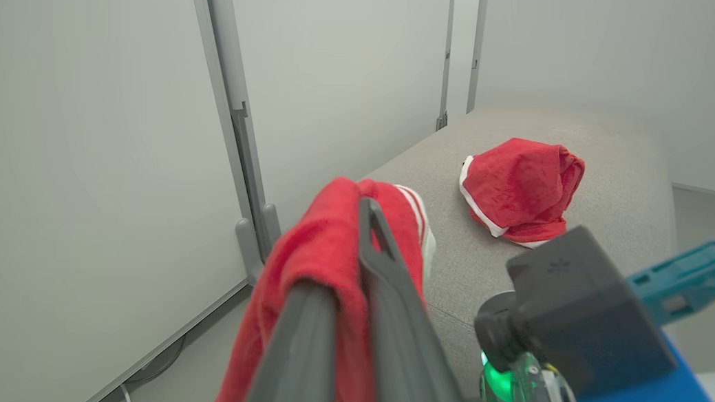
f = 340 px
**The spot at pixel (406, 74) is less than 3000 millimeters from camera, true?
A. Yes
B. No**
A

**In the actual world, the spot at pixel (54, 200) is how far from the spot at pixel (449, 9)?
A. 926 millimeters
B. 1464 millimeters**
B

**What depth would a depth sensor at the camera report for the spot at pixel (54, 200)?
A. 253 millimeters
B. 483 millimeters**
B

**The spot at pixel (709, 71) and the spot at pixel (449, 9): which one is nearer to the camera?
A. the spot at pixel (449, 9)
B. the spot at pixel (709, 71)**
B

